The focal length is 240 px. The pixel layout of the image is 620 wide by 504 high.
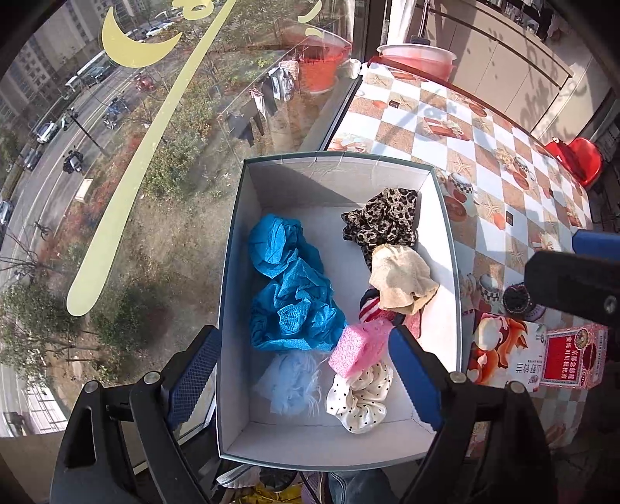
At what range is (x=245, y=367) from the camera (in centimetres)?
22.3

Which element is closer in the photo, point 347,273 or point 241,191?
point 241,191

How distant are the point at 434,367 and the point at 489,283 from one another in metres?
0.296

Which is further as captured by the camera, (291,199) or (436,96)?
(436,96)

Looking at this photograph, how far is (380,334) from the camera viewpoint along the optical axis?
199mm

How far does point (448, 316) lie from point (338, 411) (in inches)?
5.32

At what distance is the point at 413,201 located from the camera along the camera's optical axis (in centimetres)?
24.4

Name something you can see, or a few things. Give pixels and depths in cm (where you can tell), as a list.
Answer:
- pale blue tuft (291, 380): 21.2 cm
- printed packet (504, 357)
- dotted white scrunchie (359, 396): 22.3 cm
- leopard scrunchie (384, 221): 25.5 cm
- beige knit sock (401, 279): 19.7 cm
- blue cloth (291, 287): 20.0 cm

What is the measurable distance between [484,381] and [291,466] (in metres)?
0.210

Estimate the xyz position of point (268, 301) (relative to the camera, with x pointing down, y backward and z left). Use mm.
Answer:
(33, -209, 32)

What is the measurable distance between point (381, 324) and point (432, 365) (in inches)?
5.43

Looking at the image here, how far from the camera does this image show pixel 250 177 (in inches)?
9.60

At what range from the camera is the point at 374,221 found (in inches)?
10.17

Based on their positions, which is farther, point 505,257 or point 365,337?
point 505,257

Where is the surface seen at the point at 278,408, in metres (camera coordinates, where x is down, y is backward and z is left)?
(0.142, -0.204, 0.026)

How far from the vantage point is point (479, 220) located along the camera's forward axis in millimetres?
297

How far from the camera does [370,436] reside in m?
0.194

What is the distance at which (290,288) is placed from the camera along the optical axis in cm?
20.0
